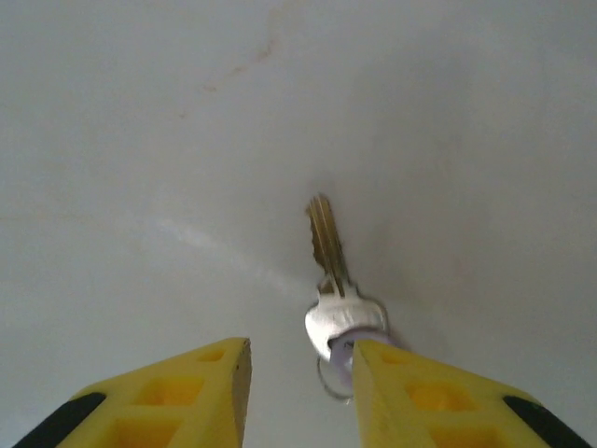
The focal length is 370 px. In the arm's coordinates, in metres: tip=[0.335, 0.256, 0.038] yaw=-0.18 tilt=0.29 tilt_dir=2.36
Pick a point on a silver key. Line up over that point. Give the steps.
Silver key: at (340, 312)
Spot straight below the gripper: (319, 311)
Error right in the picture ≈ 0.007 m
Error up in the picture ≈ 0.001 m
Picture right, in the arm's axes = (cos(yaw), sin(yaw)) = (cos(-0.18), sin(-0.18)) = (0.984, -0.179)
Picture up, in the arm's axes = (-sin(yaw), cos(yaw)) = (0.179, 0.984)
Move = error right × picture right + error up × picture up = 0.007 × (0.984, -0.179) + 0.001 × (0.179, 0.984) = (0.007, 0.000) m
Goal = tip + move = (0.335, 0.256) + (0.007, 0.000) = (0.342, 0.256) m
Distance to move = √(0.007² + 0.000²) = 0.007 m
Lined up to begin with (within 0.02 m)? 0.007 < 0.02, so yes
